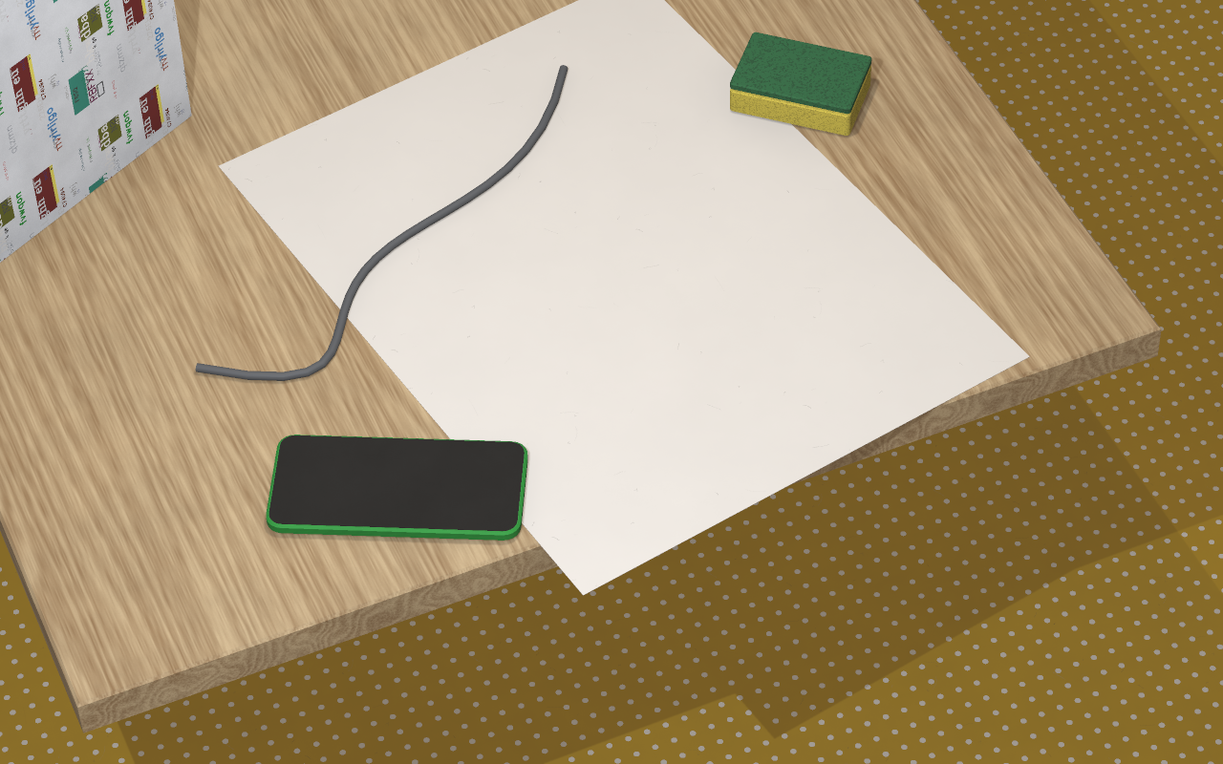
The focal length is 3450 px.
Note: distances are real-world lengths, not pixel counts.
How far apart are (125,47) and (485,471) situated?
0.394 metres

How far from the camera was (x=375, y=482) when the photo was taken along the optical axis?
2.147m

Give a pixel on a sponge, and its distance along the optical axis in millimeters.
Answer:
(801, 83), 2353 millimeters

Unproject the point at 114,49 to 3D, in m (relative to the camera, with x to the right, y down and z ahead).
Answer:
(-0.329, -0.220, 2.279)

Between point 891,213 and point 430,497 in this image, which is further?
point 891,213

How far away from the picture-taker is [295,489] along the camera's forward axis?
84.46 inches

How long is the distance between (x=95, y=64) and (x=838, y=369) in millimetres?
529

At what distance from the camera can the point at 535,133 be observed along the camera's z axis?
2.357 metres

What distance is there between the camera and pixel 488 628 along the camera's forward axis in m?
2.923

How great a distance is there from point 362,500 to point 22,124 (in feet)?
1.142

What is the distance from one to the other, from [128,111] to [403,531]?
0.394 metres

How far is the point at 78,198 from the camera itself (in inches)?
91.63

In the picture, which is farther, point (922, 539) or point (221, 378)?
point (922, 539)

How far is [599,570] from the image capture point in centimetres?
210.7

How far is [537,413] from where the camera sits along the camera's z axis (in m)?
2.194

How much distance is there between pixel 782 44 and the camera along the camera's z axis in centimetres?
238.0

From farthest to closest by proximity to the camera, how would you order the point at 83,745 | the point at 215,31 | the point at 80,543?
the point at 83,745 > the point at 215,31 > the point at 80,543

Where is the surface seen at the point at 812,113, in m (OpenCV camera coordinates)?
(0.137, -0.183, 2.349)
